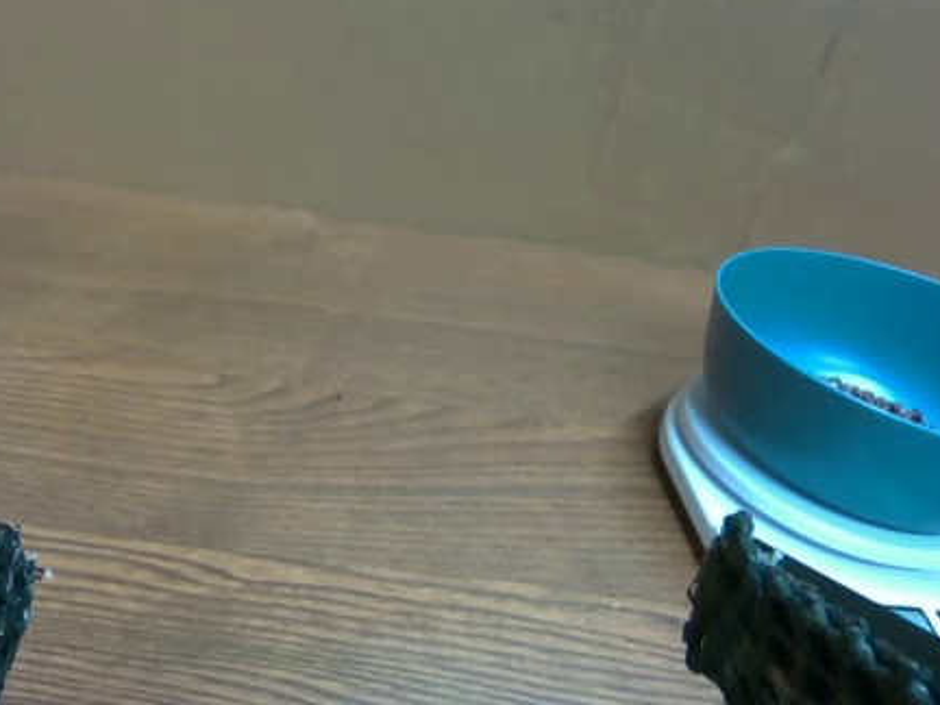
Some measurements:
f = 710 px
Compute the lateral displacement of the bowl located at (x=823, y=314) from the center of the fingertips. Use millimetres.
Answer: 253 millimetres to the right.
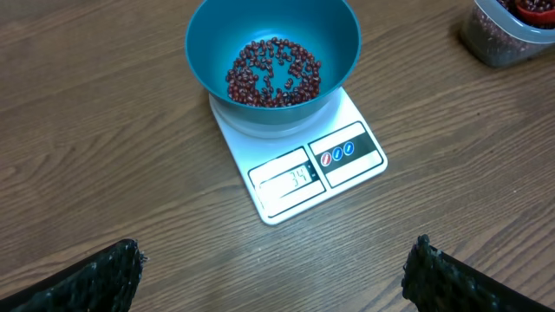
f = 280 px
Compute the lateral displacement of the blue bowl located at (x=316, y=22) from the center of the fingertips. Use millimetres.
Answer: 44 millimetres to the right.
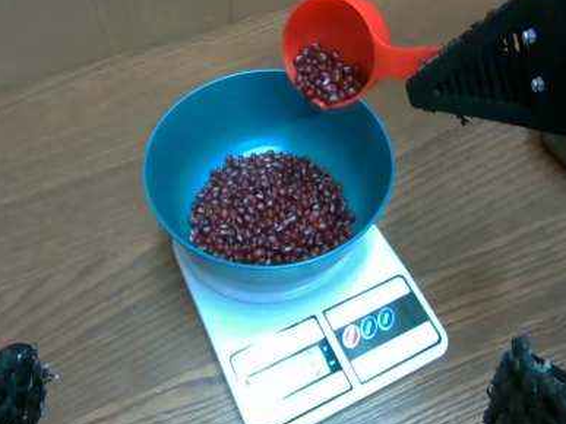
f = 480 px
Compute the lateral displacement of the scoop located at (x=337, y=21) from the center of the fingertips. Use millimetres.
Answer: 35 millimetres to the right.
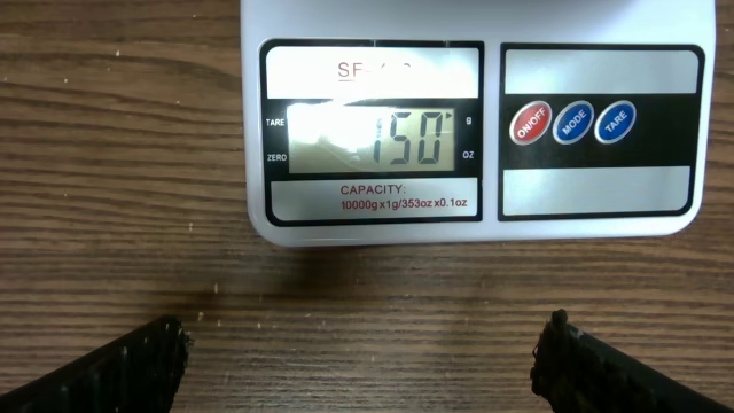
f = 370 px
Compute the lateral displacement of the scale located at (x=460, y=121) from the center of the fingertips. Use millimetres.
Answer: 30 millimetres to the right.
